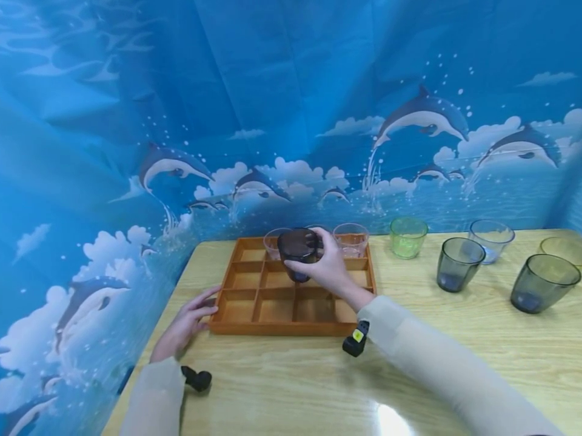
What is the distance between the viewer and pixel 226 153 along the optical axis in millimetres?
675

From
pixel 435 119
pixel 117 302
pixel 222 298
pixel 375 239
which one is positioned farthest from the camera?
pixel 375 239

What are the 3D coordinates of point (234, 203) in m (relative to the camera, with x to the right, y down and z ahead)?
(-0.150, -0.042, 0.757)

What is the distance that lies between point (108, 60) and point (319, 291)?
61.6cm

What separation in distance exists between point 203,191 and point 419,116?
1.741 feet

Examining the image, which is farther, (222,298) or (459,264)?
(222,298)

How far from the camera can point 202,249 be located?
2.723 ft

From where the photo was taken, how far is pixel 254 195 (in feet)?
2.386

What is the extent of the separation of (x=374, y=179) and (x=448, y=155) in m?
0.169

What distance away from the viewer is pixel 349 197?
710 millimetres

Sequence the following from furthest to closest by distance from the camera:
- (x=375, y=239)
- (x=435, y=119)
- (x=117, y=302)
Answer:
(x=375, y=239)
(x=435, y=119)
(x=117, y=302)

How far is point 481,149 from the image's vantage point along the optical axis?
621 mm

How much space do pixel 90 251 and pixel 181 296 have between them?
27.5cm

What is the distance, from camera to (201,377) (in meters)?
0.507

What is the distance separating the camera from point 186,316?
57.1 cm

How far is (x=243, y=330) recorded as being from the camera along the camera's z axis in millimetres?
591

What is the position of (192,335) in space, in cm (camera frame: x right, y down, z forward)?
(-20.6, 27.1, 60.1)

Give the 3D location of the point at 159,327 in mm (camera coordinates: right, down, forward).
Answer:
(-290, 268, 639)

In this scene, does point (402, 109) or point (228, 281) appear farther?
point (228, 281)

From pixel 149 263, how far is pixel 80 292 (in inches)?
7.96

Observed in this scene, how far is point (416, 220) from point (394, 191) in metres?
0.103

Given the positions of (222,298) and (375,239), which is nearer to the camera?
(222,298)

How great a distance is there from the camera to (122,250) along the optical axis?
576 mm
